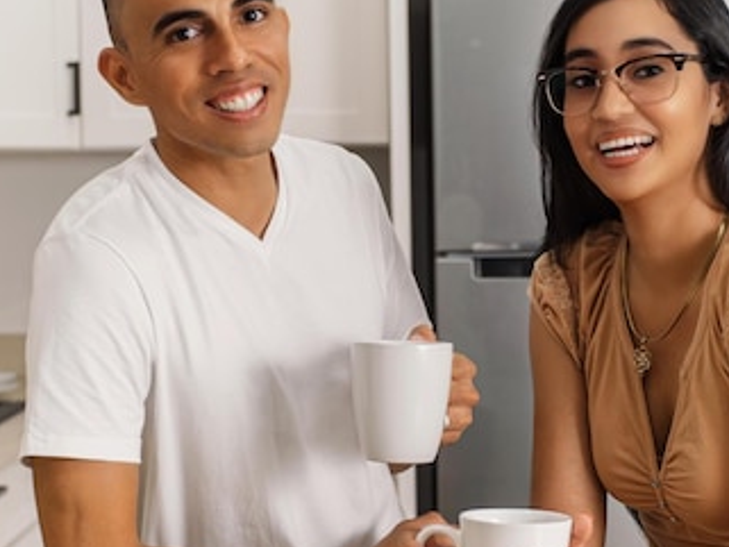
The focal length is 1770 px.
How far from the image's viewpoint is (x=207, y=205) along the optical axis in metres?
1.82

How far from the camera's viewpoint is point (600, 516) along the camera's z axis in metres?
1.92

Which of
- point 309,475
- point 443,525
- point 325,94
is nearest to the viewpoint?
point 443,525

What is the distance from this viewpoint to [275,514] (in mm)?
1807

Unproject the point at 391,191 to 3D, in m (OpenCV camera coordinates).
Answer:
(0.06, -0.18, 3.85)

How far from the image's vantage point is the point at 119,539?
160cm

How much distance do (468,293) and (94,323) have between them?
202 centimetres

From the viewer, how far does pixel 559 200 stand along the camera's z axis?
1.99 m

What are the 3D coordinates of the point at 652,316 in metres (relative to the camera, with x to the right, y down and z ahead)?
(0.31, 0.05, 1.86)

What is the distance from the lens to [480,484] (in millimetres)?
3667

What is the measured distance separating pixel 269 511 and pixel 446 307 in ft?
6.10

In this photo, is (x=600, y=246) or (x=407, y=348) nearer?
(x=407, y=348)

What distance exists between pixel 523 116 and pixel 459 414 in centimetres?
195

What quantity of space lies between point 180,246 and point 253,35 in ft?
0.74

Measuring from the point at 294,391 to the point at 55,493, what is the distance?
0.31 meters

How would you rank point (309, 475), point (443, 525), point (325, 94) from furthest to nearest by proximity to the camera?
point (325, 94) → point (309, 475) → point (443, 525)

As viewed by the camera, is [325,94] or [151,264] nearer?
[151,264]

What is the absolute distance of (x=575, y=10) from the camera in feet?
6.06

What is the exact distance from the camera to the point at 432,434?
5.29 feet

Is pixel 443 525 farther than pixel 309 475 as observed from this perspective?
No

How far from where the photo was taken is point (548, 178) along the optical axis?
2018 mm

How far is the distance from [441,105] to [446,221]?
0.78ft

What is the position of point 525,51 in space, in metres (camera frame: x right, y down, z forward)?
(0.33, -0.45, 3.63)
